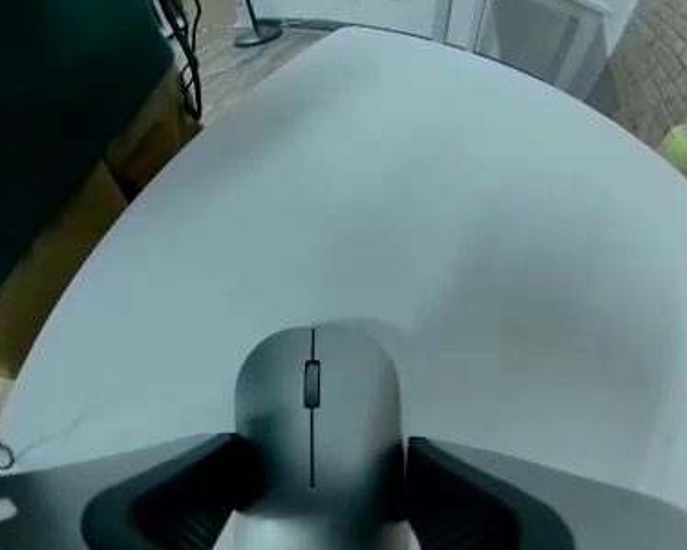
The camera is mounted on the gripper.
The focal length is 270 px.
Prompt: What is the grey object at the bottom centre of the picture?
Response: A computer mouse

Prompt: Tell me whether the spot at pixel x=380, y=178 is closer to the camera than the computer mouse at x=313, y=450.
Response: Nope

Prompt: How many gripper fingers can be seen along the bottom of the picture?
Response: Two

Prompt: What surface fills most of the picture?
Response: A white tabletop

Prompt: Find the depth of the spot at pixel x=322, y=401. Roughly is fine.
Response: The depth is 8 cm.

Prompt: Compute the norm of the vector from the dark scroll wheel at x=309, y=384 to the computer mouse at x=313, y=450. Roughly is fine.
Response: Around 2 cm.

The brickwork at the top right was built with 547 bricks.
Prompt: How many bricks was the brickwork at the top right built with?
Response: The brickwork was built with 547 bricks.

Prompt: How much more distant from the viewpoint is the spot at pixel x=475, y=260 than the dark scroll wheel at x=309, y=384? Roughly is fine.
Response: Roughly 4 cm.

